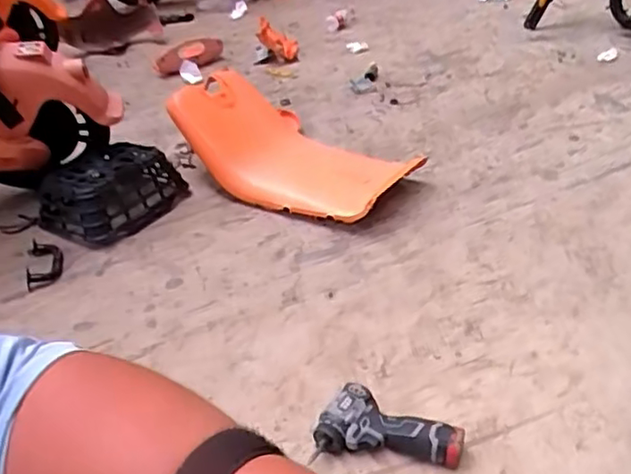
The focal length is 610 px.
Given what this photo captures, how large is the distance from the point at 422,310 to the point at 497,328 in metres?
0.141

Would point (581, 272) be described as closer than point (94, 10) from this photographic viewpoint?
Yes

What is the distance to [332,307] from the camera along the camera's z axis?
1184 millimetres

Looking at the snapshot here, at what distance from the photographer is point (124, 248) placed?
138.9 cm

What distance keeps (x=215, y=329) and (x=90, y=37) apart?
1494 millimetres

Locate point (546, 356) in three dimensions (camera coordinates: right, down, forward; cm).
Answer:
(39.8, 20.5, 105.4)

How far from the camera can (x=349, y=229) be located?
1403 mm

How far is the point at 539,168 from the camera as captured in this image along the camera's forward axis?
1627 millimetres

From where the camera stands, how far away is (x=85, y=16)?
2177mm

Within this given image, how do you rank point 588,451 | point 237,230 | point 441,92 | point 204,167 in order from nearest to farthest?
1. point 588,451
2. point 237,230
3. point 204,167
4. point 441,92

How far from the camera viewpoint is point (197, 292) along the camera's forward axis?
4.151 ft

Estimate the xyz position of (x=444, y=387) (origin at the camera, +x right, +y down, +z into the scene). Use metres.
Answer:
(0.214, 0.249, 1.013)

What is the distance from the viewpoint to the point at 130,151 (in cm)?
149.4

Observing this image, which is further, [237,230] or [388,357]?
[237,230]

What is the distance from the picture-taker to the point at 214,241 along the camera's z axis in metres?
1.393

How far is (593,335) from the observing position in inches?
43.48

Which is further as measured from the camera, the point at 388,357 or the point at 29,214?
the point at 29,214

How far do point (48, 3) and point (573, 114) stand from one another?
169.7cm

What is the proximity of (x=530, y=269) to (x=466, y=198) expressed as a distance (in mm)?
324

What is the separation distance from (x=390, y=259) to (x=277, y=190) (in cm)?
34.0

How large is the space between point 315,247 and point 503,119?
0.879 meters

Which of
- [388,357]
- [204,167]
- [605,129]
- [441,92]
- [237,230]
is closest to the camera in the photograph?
[388,357]

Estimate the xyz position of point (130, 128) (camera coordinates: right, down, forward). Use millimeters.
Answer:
(-548, -322, 1818)
